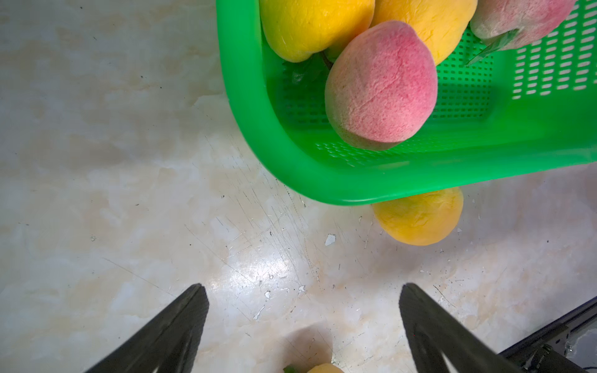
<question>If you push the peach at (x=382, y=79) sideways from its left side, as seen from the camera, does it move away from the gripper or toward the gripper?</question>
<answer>away from the gripper</answer>
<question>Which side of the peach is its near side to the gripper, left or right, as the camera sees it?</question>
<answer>left</answer>
